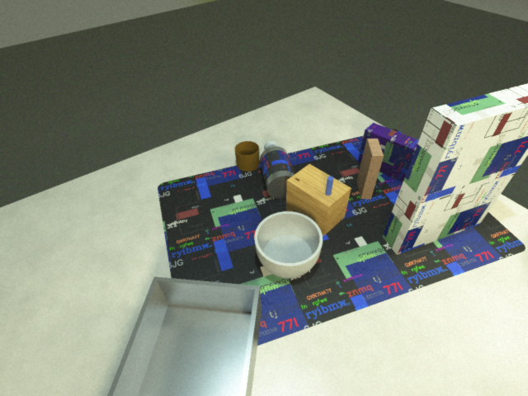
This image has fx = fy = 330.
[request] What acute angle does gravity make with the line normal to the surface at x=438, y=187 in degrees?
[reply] 90°
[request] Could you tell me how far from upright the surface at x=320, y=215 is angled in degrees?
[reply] 0°
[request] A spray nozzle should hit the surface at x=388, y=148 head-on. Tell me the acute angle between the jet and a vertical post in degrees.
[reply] 90°
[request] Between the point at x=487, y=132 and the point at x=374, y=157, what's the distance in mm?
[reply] 186 millimeters
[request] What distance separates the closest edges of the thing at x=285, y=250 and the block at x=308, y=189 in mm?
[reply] 24 millimeters
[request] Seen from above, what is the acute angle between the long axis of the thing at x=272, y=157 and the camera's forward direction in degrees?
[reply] 8°
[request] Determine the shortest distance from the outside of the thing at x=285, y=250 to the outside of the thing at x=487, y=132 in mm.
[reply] 119 millimeters
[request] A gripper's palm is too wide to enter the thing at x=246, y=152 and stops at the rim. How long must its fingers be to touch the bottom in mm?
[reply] 38 millimeters
